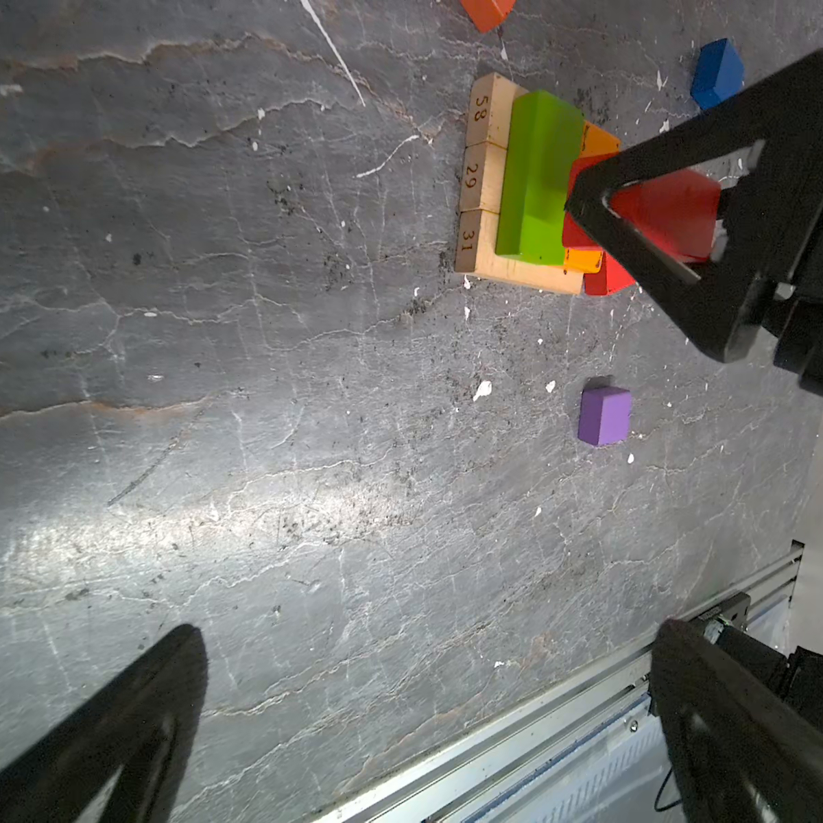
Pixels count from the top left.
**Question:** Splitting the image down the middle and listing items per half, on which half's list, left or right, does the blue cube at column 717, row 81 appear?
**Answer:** Right.

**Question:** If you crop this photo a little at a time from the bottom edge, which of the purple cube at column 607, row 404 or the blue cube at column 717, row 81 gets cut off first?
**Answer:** The purple cube.

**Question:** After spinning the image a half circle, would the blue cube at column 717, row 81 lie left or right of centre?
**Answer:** Left.

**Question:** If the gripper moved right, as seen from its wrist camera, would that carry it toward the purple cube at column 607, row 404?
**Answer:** Yes.

